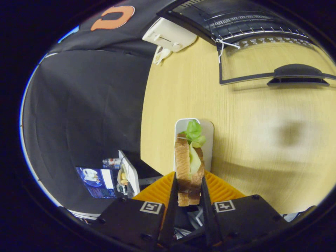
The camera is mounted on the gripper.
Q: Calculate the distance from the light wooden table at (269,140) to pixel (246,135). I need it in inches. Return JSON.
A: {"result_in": 1.7}
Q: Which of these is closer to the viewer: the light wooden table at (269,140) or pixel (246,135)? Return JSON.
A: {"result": "light wooden table at (269,140)"}
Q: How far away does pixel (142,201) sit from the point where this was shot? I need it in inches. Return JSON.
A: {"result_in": 2.7}
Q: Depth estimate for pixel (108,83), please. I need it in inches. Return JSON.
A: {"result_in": 28.2}
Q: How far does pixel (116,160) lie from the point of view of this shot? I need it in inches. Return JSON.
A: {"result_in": 36.0}
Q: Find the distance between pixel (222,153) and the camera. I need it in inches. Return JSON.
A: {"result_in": 7.4}
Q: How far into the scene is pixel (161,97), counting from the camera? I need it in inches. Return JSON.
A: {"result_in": 15.6}
